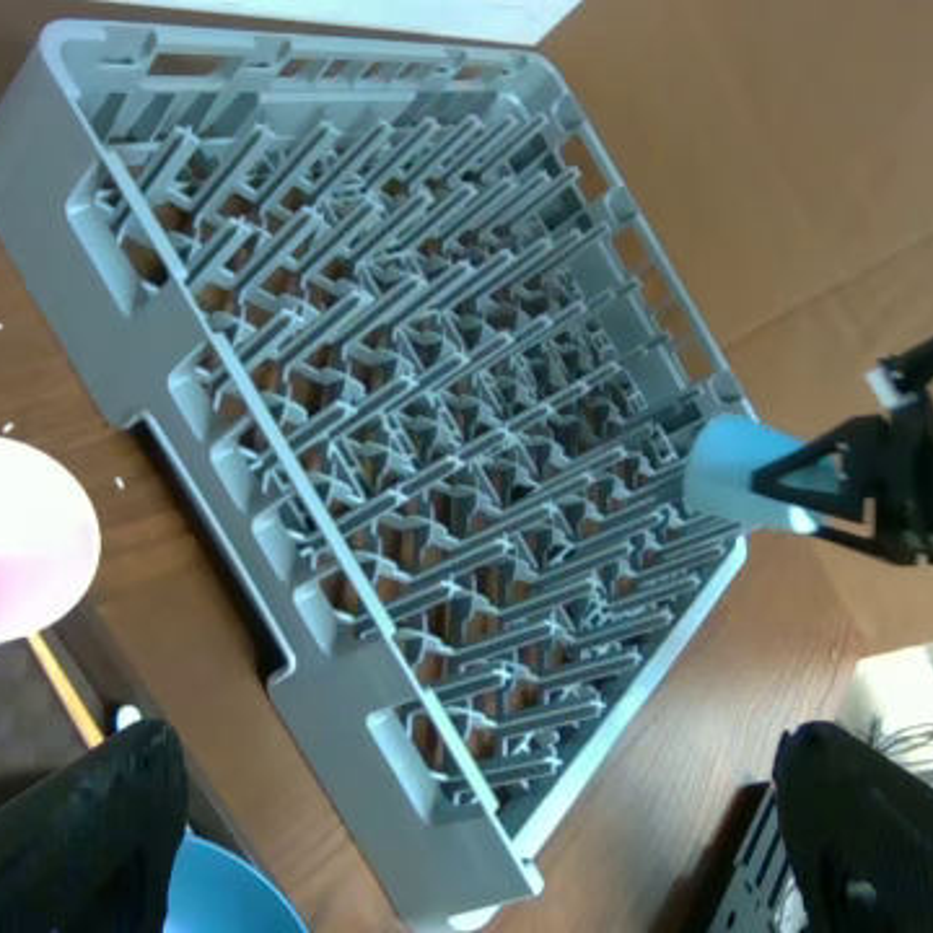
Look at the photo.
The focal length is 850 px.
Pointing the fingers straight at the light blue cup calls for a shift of 11.0 cm to the left and 24.5 cm down.
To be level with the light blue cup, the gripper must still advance 16.5 cm.
